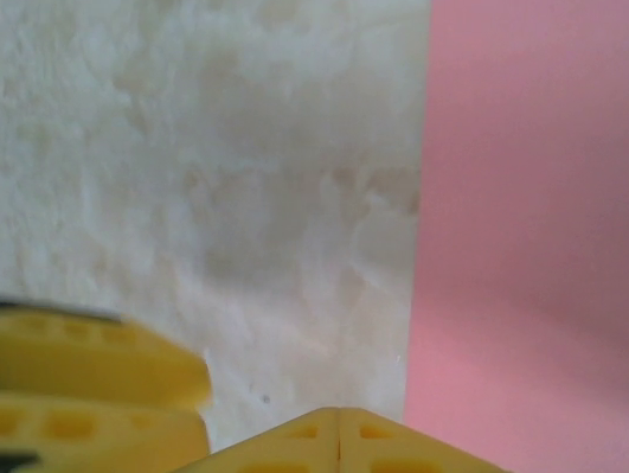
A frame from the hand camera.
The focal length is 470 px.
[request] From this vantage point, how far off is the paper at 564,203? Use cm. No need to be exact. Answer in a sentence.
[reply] The paper at 564,203 appears at a camera distance of 12 cm.
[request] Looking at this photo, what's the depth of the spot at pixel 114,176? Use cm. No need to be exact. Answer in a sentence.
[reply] The distance from the camera to the spot at pixel 114,176 is 28 cm.
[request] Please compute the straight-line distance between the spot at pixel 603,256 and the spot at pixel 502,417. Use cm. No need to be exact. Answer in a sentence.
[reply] A straight line from the spot at pixel 603,256 to the spot at pixel 502,417 would be 5 cm long.
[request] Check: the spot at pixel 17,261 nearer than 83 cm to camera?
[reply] yes
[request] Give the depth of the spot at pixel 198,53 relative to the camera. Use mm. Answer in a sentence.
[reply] Looking through the camera, the spot at pixel 198,53 is about 219 mm away.
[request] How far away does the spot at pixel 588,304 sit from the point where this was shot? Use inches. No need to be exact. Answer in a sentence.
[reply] Looking through the camera, the spot at pixel 588,304 is about 4 in away.
